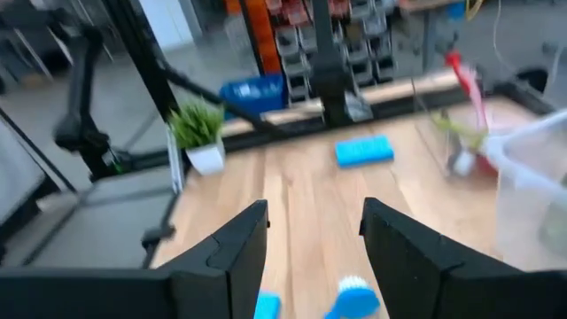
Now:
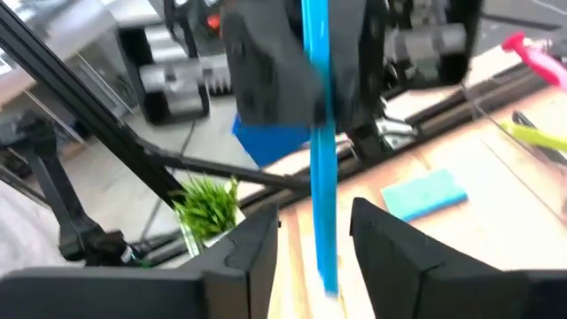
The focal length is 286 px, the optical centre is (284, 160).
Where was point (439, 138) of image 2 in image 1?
[388, 120]
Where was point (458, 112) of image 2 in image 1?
[406, 104]
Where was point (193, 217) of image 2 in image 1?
[184, 127]
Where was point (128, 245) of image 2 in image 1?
[111, 151]
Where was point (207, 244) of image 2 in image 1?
[189, 156]
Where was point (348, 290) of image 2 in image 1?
[293, 199]
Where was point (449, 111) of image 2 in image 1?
[400, 102]
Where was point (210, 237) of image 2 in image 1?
[193, 148]
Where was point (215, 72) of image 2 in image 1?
out of view
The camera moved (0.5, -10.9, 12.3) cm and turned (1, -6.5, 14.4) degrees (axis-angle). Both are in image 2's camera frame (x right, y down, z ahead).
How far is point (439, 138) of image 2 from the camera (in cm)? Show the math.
In image 1: (388, 120)
Lens distortion: small
Without the rotation = (388, 120) rotated by (-1, 6.5, -14.4) degrees = (412, 93)
Shift in y = 93 - 138 = -45 px
Pixels from centre = 93 - 160 = -67 px
Depth = (focal length * move down - pixels from centre * move ahead) / shift = (286 * (-10.9) - (-67) * 12.3) / (-45) = (-3117.4 - (-824.1)) / (-45) = -2293.3 / (-45) = 51.0 cm
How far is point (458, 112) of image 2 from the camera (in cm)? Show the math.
In image 1: (406, 104)
Lens distortion: small
Without the rotation = (406, 104) rotated by (-1, 6.5, -14.4) degrees = (427, 72)
Shift in y = 72 - 112 = -40 px
Pixels from centre = 72 - 160 = -88 px
Depth = (focal length * move down - pixels from centre * move ahead) / shift = (286 * (-10.9) - (-88) * 12.3) / (-40) = (-3117.4 - (-1082.4)) / (-40) = -2035 / (-40) = 50.9 cm
